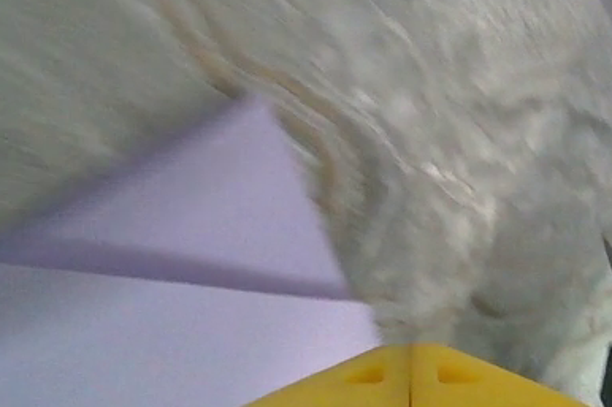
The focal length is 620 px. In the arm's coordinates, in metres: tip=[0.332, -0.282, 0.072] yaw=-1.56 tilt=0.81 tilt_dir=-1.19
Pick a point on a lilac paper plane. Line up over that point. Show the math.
Lilac paper plane: pixel (214, 211)
Going straight down, the gripper lands at: (221, 274)
Error right in the picture: about -0.001 m
Error up in the picture: about 0.014 m
Picture right, in the arm's axes = (cos(yaw), sin(yaw)) = (cos(-1.56), sin(-1.56)) = (0.011, -1.000)
Picture up, in the arm's axes = (-sin(yaw), cos(yaw)) = (1.000, 0.011)
Move = error right * picture right + error up * picture up = -0.001 * (0.011, -1.000) + 0.014 * (1.000, 0.011) = (0.014, 0.001) m
Target = tip + move = (0.332, -0.282) + (0.014, 0.001) = (0.346, -0.281) m
Distance to move = sqrt(0.014^2 + 0.001^2) = 0.014 m
Lined up already (within 0.02 m)? 0.014 < 0.02, so yes
